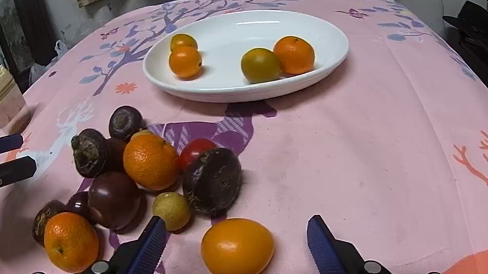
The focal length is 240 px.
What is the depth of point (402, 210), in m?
0.13
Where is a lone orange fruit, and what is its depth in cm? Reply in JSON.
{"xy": [236, 249], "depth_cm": 11.1}
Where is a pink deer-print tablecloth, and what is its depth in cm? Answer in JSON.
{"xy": [372, 164], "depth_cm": 15.8}
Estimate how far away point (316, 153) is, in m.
0.17
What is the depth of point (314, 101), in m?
0.21
